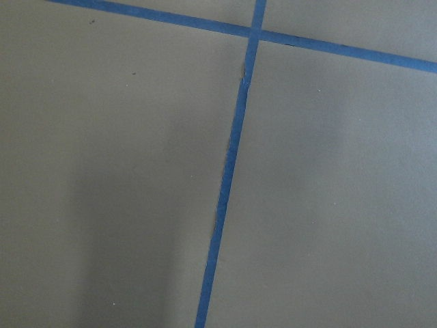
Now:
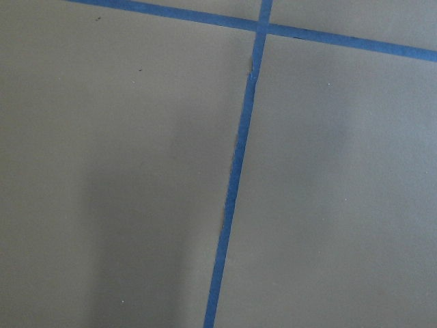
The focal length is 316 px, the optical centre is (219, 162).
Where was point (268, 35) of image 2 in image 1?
[260, 41]
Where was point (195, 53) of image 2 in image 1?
[188, 58]
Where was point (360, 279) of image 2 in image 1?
[348, 281]
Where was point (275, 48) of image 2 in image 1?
[267, 54]
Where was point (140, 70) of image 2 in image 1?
[133, 73]
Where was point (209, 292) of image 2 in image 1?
[200, 294]
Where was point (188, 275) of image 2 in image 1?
[179, 278]
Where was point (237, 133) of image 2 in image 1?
[229, 137]
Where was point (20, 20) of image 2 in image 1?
[13, 22]
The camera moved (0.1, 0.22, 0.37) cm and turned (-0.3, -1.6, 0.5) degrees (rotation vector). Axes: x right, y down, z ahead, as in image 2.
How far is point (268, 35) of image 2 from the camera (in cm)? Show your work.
Same point in image 1: (260, 41)
Lens distortion: small
With the camera's turn undone = (260, 41) rotated by (0.3, 1.6, -0.5) degrees = (268, 38)
Shift in y = 38 - 35 = 3 px, too small to triangulate
Depth: about 30.5 cm
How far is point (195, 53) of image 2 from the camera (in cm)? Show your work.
Same point in image 1: (188, 58)
Lens distortion: small
With the camera's turn undone = (188, 58) rotated by (0.3, 1.6, -0.5) degrees = (196, 57)
Shift in y = 57 - 53 = 4 px, too small to triangulate
Depth: about 30.7 cm
